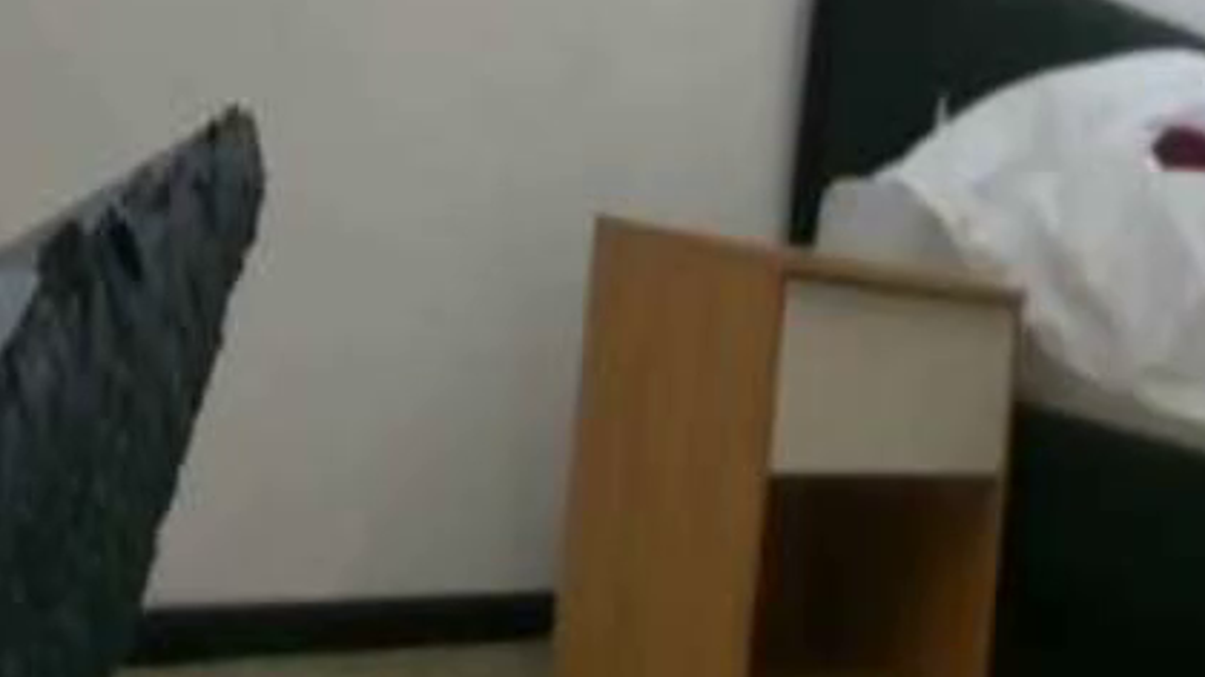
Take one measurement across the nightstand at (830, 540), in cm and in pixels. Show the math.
True span ~ 49.1 cm
Endpoints: (569, 516), (998, 556)
Span in the image = sqrt((998 - 569)**2 + (556 - 516)**2) = 431 px
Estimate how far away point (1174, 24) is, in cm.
254.8
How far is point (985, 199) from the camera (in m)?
1.733
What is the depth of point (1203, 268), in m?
1.528
